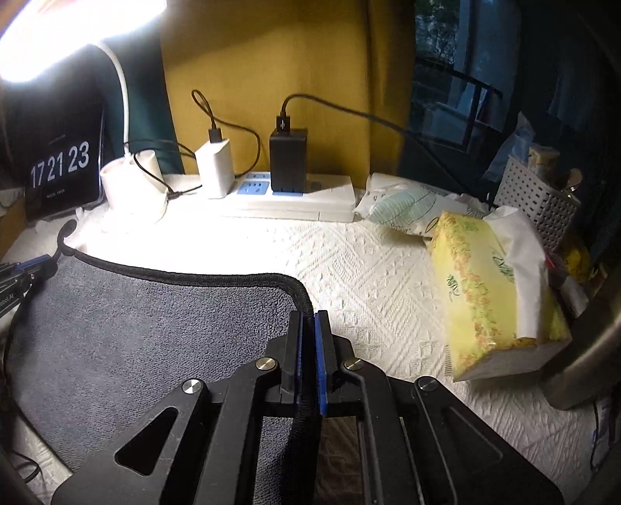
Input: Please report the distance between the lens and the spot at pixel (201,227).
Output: Roughly 253mm from the viewpoint.
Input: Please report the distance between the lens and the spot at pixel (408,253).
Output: Roughly 236mm from the viewpoint.
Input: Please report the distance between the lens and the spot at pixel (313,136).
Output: Roughly 269mm from the viewpoint.
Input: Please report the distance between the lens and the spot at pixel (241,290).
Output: Roughly 153mm from the viewpoint.
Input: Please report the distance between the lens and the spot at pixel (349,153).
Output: Roughly 279mm from the viewpoint.
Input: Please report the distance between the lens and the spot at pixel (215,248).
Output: Roughly 230mm from the viewpoint.
